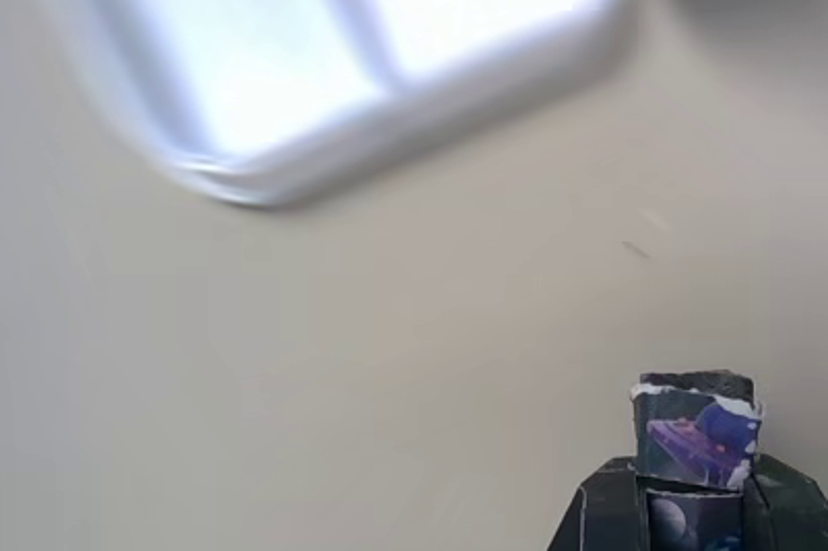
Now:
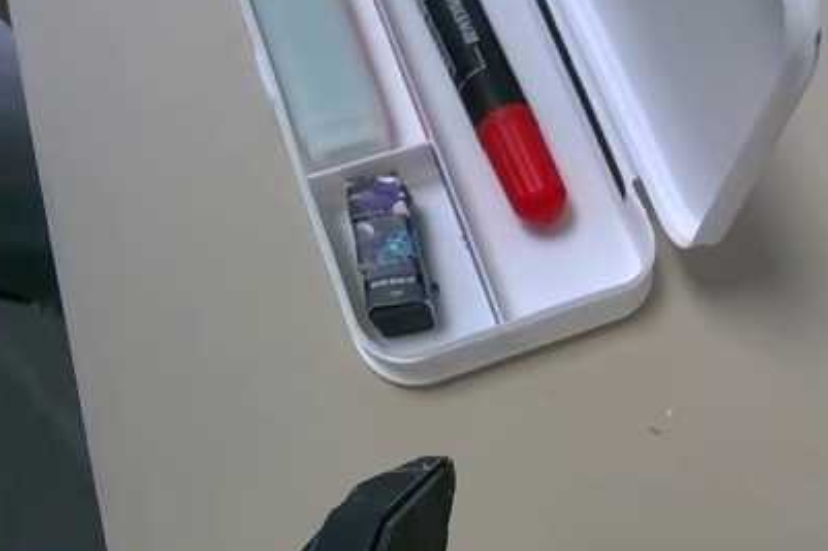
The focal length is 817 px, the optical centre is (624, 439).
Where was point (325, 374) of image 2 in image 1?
[117, 199]
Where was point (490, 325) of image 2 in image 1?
[364, 94]
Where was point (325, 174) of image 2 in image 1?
out of view
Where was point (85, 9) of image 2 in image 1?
out of view
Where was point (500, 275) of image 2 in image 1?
[372, 7]
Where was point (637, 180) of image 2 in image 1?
out of view
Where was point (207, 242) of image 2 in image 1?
out of view
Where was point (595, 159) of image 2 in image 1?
out of view
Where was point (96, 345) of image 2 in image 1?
out of view
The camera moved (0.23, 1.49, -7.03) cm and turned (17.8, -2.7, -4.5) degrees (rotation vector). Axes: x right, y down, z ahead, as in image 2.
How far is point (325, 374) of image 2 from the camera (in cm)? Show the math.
Same point in image 1: (117, 199)
Lens distortion: small
Corrected for the turn = (117, 199) rotated by (-17.8, 2.7, 4.5) degrees = (200, 428)
Shift in x = 200 − 325 = -125 px
Pixels from centre = 200 − 624 = -424 px
Depth = (focal length × move right − pixels from centre × move ahead) / shift = (817 × 0.23 − (-424) × (-7.03)) / (-125) = (187.91 − 2980.72) / (-125) = -2792.81 / (-125) = 22.3 cm
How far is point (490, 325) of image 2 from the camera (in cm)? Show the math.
Same point in image 1: (364, 94)
Lens distortion: small
Corrected for the turn = (364, 94) rotated by (-17.8, 2.7, 4.5) degrees = (440, 353)
Shift in x = 440 − 490 = -50 px
Pixels from centre = 440 − 624 = -184 px
Depth = (focal length × move right − pixels from centre × move ahead) / shift = (817 × 0.23 − (-184) × (-7.03)) / (-50) = (187.91 − 1293.52) / (-50) = -1105.61 / (-50) = 22.1 cm
